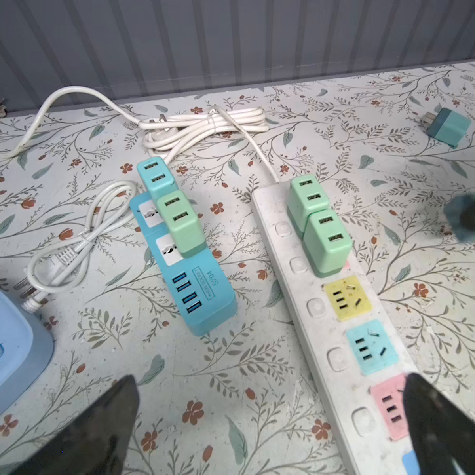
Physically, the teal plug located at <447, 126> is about 2.8 inches in length.
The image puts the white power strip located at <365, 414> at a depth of 7.7 inches.
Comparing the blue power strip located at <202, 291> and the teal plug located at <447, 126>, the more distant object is the teal plug.
